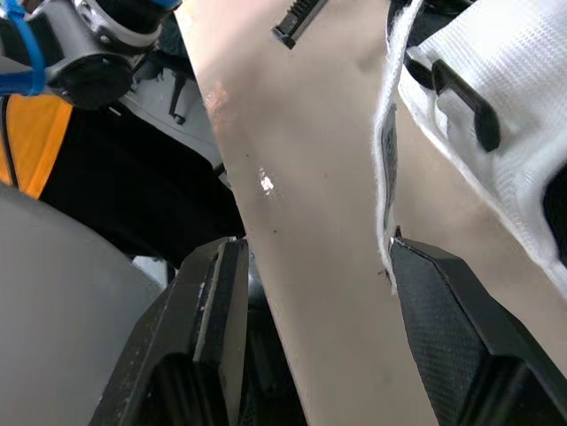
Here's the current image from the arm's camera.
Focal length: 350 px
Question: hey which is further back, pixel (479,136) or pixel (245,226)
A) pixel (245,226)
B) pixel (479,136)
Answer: A

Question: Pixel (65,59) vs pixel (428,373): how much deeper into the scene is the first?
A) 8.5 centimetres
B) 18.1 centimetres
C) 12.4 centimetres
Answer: B

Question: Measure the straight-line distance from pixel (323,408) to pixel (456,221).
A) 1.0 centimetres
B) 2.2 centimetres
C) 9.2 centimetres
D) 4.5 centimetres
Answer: C

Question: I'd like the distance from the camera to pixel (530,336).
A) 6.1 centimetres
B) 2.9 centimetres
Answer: A

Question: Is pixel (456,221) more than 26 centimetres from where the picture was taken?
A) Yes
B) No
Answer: B

